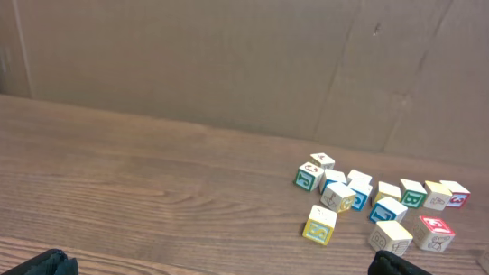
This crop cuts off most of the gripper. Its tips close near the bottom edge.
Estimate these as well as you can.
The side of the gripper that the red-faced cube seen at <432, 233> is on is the right.
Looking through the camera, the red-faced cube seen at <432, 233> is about 35.1 cm away.
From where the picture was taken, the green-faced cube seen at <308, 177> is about 43.7 cm away.
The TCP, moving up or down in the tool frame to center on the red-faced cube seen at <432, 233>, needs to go 15.9 cm down.
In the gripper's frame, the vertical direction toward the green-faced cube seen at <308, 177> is down.
